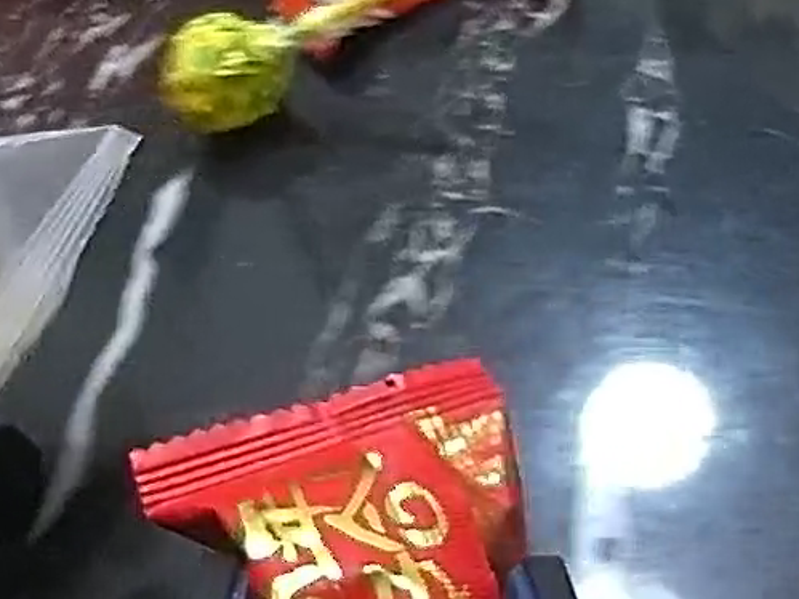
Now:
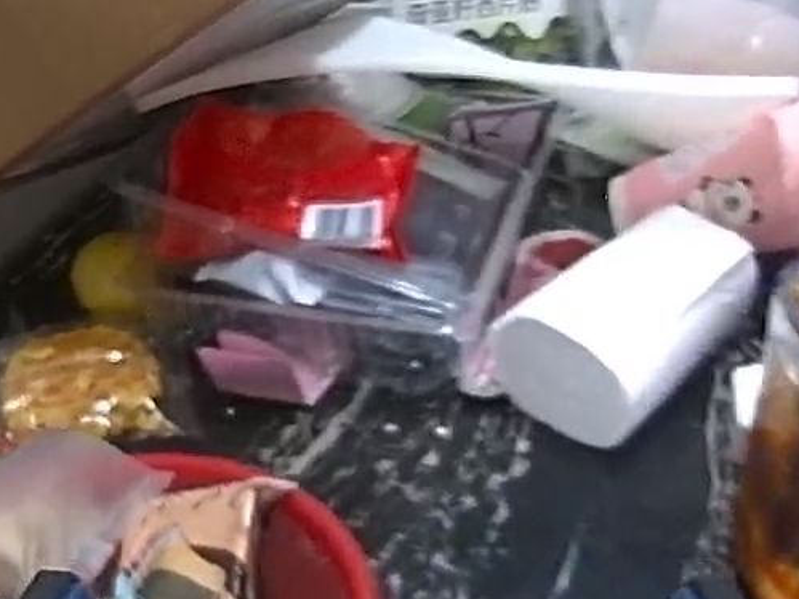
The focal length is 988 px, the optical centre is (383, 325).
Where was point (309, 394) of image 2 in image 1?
out of view
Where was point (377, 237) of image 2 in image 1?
out of view
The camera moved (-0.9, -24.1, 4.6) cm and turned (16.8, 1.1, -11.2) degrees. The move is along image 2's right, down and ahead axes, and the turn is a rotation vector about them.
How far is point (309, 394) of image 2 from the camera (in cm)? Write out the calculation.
In image 1: out of view, so can't triangulate
Estimated depth ~ 49.1 cm
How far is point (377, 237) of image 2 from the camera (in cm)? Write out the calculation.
In image 1: out of view, so can't triangulate
Estimated depth ~ 49.7 cm
